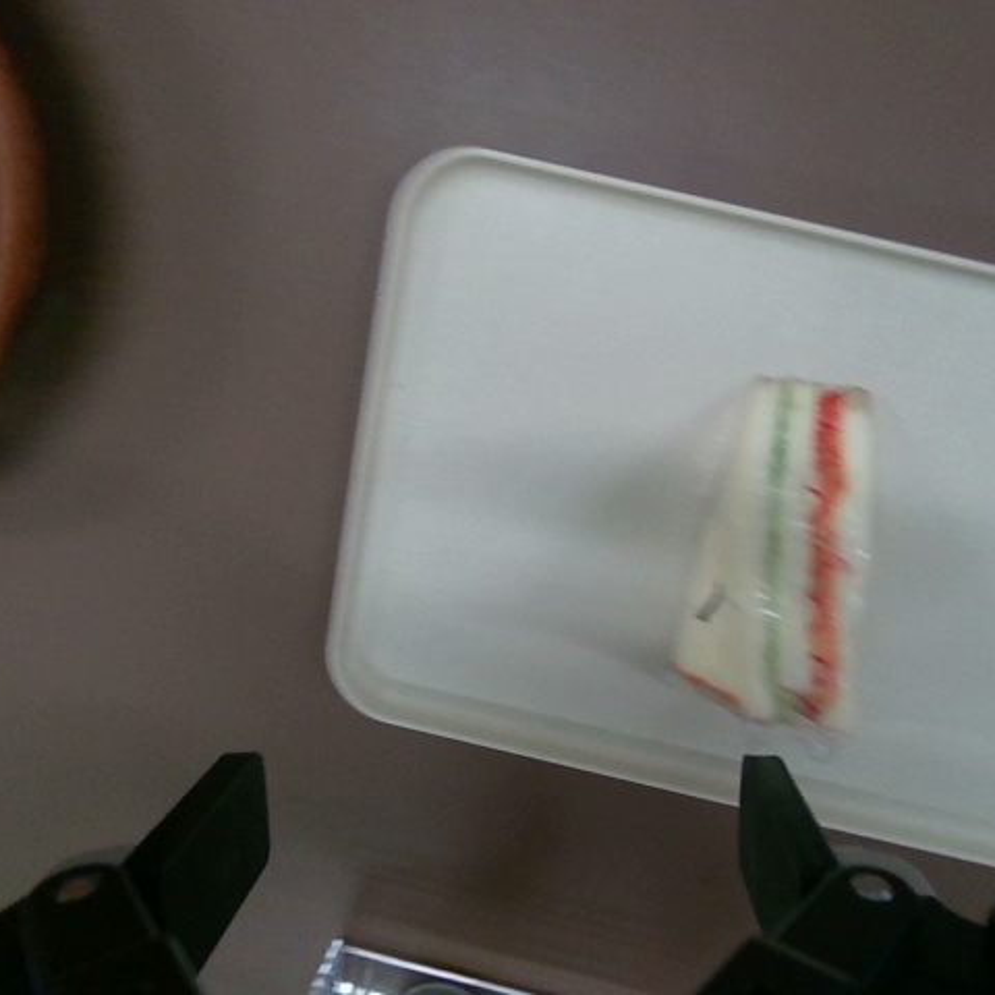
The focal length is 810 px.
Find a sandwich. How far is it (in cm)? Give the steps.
Position in the image: (786, 550)
Edge pixels: (756, 720), (796, 382)
Apparent size = sqrt((796 - 756)**2 + (720 - 382)**2) = 340 px
Actual size ~ 15.7 cm
Distance from the camera = focal length * actual size / apparent size = 810 * 15.7 / 340 = 37.4 cm
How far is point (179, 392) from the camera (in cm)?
36.5
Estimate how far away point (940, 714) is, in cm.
37.3
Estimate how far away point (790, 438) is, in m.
0.344
